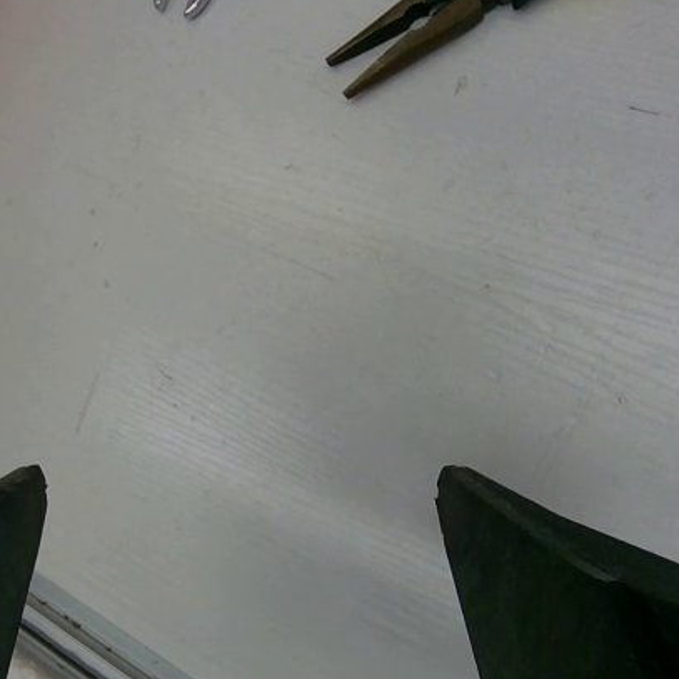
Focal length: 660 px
(1) If this photo were printed as a transparency, would the yellow-handled pliers at column 456, row 2 appear on the left or right when viewed face-up?
Solution: Right
(2) For someone standing opposite the camera and facing it, is the yellow-handled pliers at column 456, row 2 to their left or right of the silver wrench at column 199, row 5?
Solution: Left
(3) Which side, left or right, should the arm veer to deliberately nudge the silver wrench at column 199, row 5?
Solution: Left
